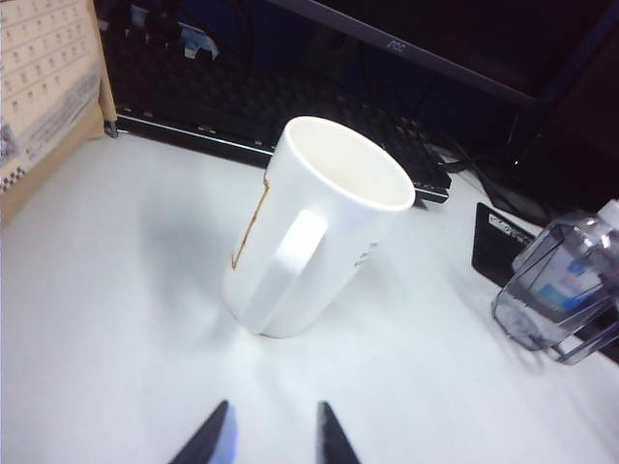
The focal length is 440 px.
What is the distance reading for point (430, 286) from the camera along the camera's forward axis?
16.57 inches

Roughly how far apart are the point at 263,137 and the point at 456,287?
0.243 meters

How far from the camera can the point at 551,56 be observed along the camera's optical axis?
0.618 m

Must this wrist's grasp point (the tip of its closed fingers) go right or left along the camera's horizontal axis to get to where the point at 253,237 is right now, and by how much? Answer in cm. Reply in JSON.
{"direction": "left", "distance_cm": 2.8}

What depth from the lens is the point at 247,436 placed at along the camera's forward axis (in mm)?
229

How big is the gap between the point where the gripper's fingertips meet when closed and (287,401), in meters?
0.172

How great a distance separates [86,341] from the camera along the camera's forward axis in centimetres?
22.7

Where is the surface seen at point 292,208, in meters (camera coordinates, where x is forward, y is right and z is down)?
(0.226, -0.013, -0.013)

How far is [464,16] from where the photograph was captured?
51.0 cm

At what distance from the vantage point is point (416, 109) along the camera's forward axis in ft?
2.316

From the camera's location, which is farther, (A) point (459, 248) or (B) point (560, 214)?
(B) point (560, 214)

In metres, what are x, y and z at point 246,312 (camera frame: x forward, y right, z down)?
(0.248, -0.040, 0.045)

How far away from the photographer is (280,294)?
22.3 cm

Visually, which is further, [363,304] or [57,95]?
[363,304]

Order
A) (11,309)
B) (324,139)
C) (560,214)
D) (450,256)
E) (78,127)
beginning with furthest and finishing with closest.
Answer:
(560,214)
(450,256)
(78,127)
(324,139)
(11,309)

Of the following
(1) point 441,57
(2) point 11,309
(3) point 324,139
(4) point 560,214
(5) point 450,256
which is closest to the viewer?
(2) point 11,309

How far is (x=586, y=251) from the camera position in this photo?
0.451 m

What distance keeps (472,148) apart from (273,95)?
0.460 metres

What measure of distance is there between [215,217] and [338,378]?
0.512ft

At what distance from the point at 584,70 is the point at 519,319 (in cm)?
41.8

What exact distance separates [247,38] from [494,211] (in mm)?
430

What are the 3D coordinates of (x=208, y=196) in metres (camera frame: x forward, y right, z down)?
(0.366, -0.091, -0.030)

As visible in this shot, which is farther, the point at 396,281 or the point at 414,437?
the point at 396,281

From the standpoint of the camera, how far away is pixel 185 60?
44.5 centimetres

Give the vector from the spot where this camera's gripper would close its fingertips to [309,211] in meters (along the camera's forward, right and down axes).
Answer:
(0.127, 0.005, -0.049)

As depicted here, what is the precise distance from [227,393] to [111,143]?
231 millimetres

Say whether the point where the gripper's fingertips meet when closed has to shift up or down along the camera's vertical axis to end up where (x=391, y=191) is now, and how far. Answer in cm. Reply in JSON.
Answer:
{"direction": "up", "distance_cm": 6.3}
